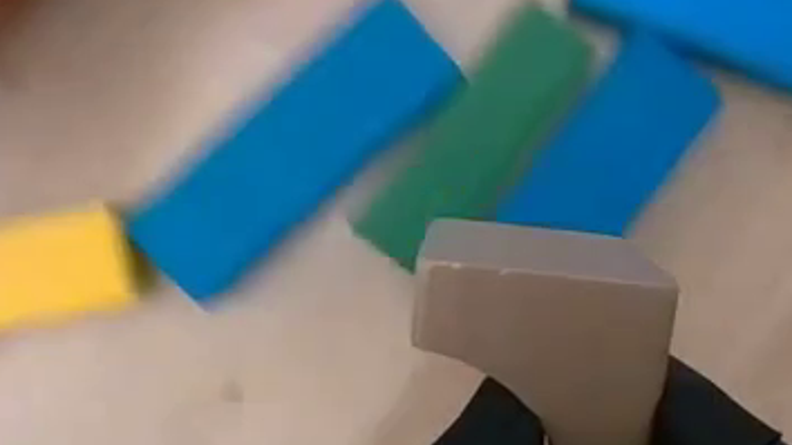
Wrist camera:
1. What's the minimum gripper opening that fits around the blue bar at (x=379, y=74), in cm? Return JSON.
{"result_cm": 2.8}
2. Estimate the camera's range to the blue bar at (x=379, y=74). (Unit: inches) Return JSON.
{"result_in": 7.3}
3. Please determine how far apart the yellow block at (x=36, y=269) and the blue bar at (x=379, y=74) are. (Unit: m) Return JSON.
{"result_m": 0.100}
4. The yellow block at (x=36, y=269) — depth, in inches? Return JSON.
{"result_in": 7.2}
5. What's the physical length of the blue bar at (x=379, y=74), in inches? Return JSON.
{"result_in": 3.6}
